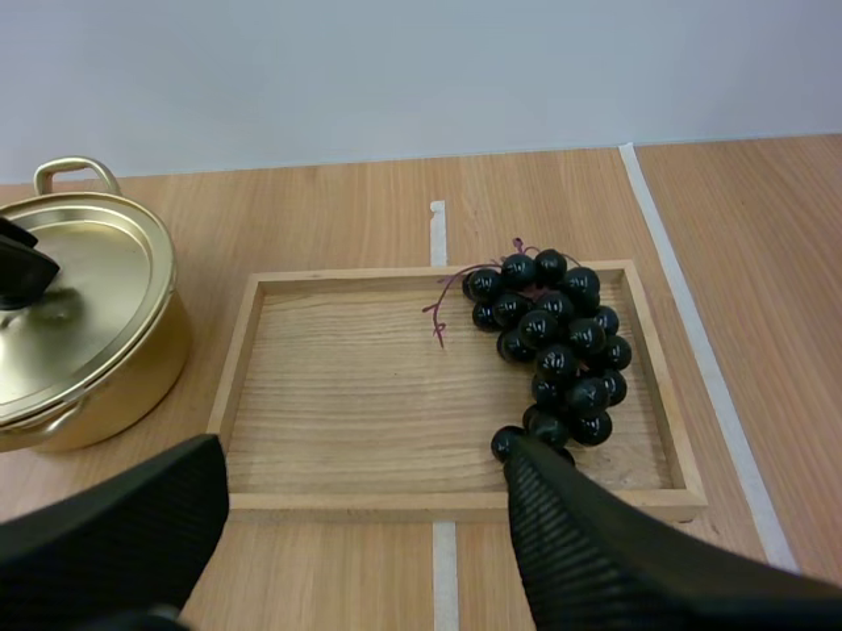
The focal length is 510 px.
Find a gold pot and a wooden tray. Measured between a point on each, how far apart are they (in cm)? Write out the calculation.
Gold pot: pixel (92, 354), depth ≈ 26.6 cm
Wooden tray: pixel (346, 420), depth ≈ 30.2 cm
Offset across the image ≈ 13.5 cm
Depth offset = 30.2 - 26.6 = 3.6 cm
Straight-line distance = √(offset across the image² + depth offset²) = √(13.5² + 3.6²) = 14.0 cm
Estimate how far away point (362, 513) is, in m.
0.262
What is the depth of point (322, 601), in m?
0.254
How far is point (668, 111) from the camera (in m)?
0.412
